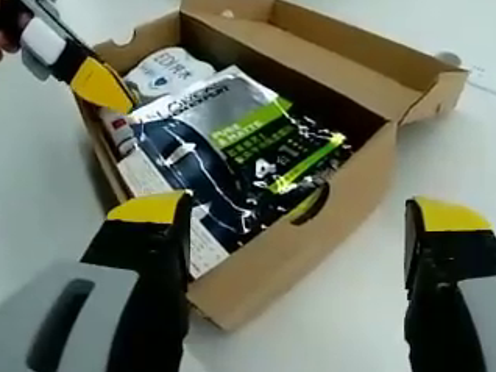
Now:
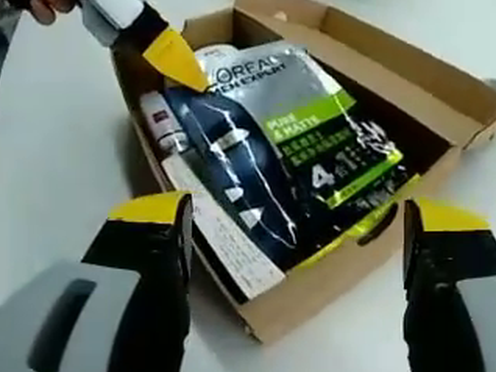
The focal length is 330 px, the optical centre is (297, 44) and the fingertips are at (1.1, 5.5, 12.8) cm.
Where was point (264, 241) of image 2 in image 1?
[212, 230]
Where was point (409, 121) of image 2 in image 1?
[345, 102]
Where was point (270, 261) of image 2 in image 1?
[218, 246]
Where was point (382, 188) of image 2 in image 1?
[326, 167]
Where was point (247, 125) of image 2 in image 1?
[194, 139]
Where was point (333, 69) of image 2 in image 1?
[276, 63]
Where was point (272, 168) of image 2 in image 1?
[218, 169]
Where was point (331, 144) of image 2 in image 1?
[273, 140]
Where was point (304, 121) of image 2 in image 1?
[248, 126]
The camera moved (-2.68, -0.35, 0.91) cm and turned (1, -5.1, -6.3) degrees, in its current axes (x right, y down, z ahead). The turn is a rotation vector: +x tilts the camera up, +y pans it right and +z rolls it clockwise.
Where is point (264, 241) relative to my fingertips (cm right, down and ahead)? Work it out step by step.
In image 1: (212, 230)
Lens distortion: too large to triangulate
Depth ≈ 15.3 cm
Right of the camera ≈ -1.7 cm
Down from the camera ≈ 10.4 cm
Offset = (right, down, depth) - fingertips = (-1.7, 10.4, 15.3) - (1.1, 5.5, 12.8) = (-2.8, 4.9, 2.5) cm
Between the fingers? no
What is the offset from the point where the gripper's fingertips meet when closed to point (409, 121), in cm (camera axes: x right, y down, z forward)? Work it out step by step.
In image 1: (345, 102)
Lens distortion: too large to triangulate
Depth ≈ 20.9 cm
Right of the camera ≈ 7.5 cm
Down from the camera ≈ 5.1 cm
Offset = (right, down, depth) - fingertips = (7.5, 5.1, 20.9) - (1.1, 5.5, 12.8) = (6.4, -0.4, 8.1) cm
Between the fingers? no
